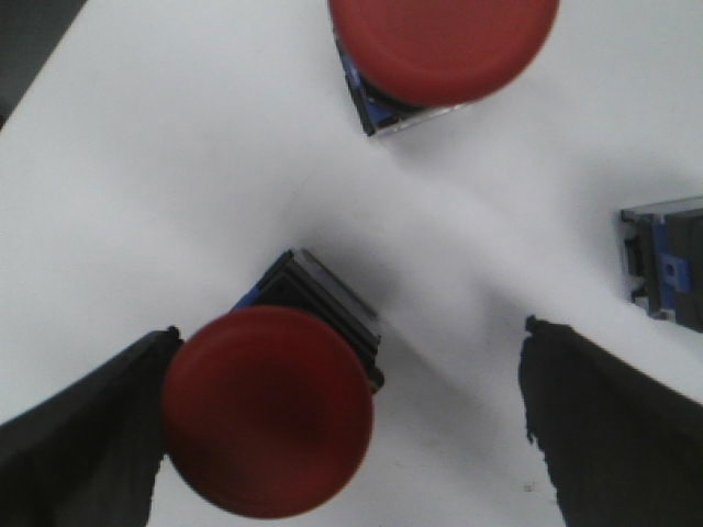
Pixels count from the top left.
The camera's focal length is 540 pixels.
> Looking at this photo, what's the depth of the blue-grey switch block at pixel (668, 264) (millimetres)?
About 139 millimetres.
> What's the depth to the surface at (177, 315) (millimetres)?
Maybe 171 millimetres.
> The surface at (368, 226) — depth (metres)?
Around 0.167 metres.
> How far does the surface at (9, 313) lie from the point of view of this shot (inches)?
It's 6.8 inches away.
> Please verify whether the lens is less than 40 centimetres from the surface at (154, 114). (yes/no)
Yes
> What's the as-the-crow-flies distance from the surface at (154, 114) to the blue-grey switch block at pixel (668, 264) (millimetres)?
My estimate is 150 millimetres.
